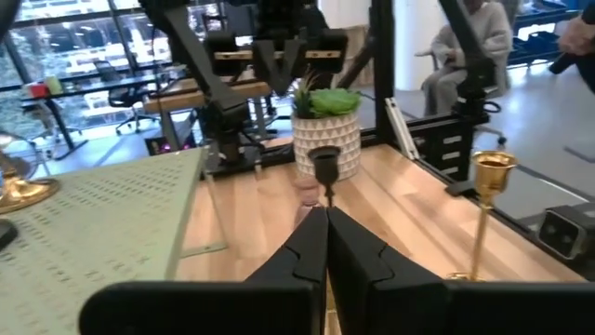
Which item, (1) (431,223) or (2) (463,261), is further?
(1) (431,223)

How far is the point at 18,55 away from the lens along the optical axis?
382.1 cm

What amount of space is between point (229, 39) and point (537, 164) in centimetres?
253.8

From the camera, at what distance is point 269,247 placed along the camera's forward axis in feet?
1.427

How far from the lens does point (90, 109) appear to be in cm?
404.2

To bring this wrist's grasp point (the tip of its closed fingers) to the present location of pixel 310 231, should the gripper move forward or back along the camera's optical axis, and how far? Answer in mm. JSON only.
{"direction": "back", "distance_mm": 26}

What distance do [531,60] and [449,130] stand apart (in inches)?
167.01

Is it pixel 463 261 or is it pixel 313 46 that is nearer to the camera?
pixel 463 261

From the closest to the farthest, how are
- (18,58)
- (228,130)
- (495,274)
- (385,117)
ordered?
(495,274) → (228,130) → (385,117) → (18,58)

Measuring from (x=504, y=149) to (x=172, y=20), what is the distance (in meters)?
2.685

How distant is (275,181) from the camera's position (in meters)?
0.627

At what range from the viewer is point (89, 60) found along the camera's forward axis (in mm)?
3989

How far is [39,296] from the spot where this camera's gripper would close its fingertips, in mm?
188

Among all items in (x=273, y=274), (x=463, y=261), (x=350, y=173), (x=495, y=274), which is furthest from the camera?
(x=350, y=173)

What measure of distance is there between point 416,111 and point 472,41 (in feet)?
9.132

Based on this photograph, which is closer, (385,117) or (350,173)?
(350,173)

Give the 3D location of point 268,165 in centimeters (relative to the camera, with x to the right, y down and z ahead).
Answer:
(-7.2, -1.4, 69.8)

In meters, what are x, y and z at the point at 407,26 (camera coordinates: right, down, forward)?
(1.430, -1.910, 3.956)

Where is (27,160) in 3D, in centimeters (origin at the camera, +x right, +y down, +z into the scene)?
(-287.9, -11.2, 315.1)

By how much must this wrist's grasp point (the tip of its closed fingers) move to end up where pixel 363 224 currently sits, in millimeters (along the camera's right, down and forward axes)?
(87, 62, 343)

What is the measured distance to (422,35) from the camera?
3784mm

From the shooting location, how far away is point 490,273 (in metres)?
0.337

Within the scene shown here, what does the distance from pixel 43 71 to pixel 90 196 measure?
497.3 cm

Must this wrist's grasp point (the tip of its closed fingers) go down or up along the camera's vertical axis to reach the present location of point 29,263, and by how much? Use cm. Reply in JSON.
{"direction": "down", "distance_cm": 4.7}

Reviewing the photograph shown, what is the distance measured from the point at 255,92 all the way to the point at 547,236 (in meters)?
1.816

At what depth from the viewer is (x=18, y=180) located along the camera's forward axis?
1.031 feet

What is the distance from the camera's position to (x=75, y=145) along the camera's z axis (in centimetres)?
410.4
